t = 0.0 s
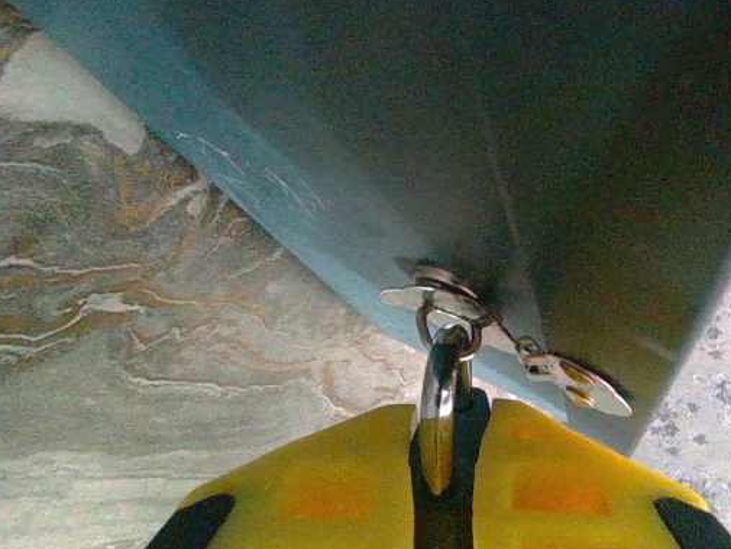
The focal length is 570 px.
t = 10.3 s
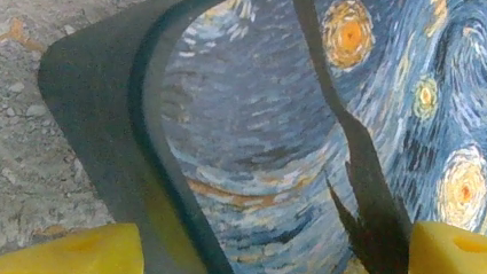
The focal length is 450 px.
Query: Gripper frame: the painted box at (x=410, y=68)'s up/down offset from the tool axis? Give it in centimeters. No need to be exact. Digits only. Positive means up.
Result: 3
